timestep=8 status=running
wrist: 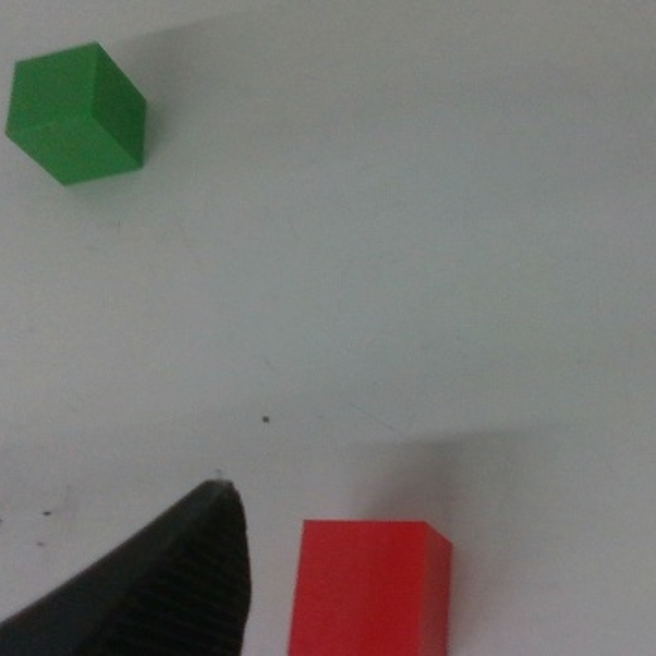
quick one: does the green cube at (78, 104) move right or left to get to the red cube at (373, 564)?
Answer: right
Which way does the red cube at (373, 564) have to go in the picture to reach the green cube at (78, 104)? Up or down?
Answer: up
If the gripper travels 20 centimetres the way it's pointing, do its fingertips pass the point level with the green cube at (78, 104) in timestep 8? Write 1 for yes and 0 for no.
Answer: 0
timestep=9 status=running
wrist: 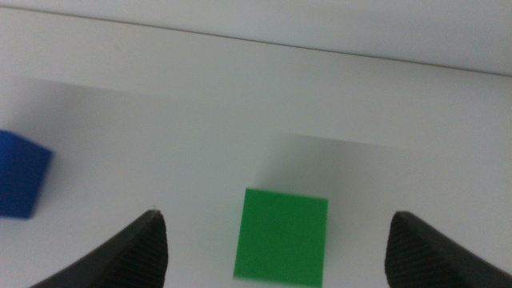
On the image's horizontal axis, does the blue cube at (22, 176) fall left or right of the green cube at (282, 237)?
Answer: left
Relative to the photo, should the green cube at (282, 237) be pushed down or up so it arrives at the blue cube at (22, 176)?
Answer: up
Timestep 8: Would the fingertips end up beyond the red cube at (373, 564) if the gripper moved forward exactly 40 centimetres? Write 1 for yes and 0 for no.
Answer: 1
